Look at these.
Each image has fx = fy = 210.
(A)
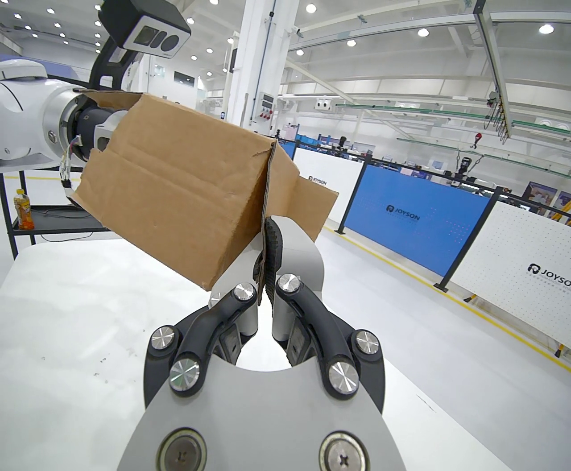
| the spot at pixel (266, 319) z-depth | 0.43 m |
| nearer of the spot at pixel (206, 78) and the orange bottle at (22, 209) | The orange bottle at (22, 209) |
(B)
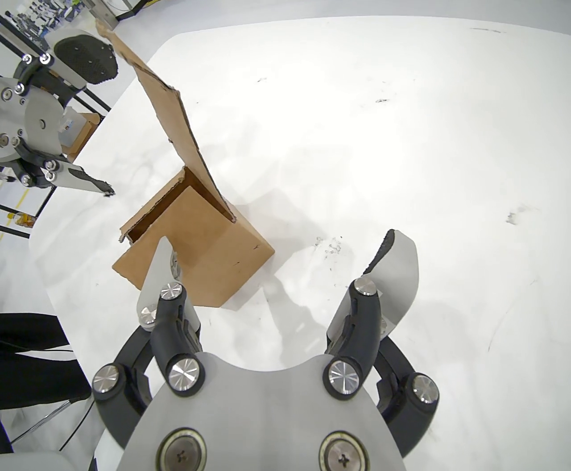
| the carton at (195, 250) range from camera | 0.15 m |
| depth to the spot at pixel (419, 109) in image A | 4.34 m |
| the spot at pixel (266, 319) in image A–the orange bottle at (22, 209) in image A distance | 1.38 m |
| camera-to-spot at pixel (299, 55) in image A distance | 4.93 m |
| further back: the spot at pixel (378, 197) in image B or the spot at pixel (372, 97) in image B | The spot at pixel (372, 97) in image B |
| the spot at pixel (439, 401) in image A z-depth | 1.06 m |
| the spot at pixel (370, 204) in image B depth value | 0.19 m |
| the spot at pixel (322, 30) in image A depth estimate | 3.97 m |
